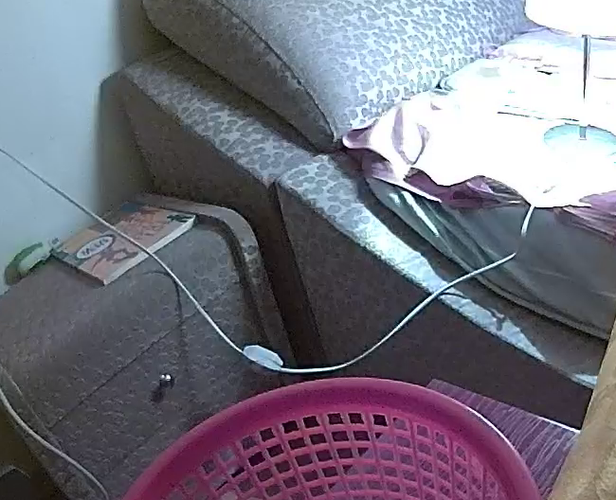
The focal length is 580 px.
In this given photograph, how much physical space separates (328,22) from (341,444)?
78.8cm

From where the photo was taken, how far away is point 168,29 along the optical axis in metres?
1.015

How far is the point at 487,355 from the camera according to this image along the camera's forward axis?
0.705 metres

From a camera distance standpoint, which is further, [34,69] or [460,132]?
[34,69]

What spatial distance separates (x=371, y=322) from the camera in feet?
2.782

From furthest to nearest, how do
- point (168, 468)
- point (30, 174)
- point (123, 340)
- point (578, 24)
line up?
1. point (30, 174)
2. point (123, 340)
3. point (578, 24)
4. point (168, 468)

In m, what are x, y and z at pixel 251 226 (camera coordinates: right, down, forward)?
(-0.090, -0.038, 0.931)

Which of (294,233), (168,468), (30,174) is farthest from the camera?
(30,174)

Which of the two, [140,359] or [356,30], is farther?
[356,30]

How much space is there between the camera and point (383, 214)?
2.675ft

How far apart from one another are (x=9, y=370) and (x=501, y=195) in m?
0.671

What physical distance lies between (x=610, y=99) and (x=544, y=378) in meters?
0.516

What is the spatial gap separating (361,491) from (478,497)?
81 mm

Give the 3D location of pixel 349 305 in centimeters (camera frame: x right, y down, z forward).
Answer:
(6.1, 8.2, 86.7)

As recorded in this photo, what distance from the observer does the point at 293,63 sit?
2.874ft

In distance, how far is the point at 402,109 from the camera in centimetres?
88.3

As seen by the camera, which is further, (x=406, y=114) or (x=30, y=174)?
(x=30, y=174)

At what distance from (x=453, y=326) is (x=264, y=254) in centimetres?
34.3

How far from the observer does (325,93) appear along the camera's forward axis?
0.880 metres

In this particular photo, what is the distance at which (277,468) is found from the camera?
0.309 m

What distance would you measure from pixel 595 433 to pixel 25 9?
42.92 inches

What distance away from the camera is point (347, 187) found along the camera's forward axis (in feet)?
2.777

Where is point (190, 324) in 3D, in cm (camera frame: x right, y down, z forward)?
(-17.4, 10.3, 84.1)
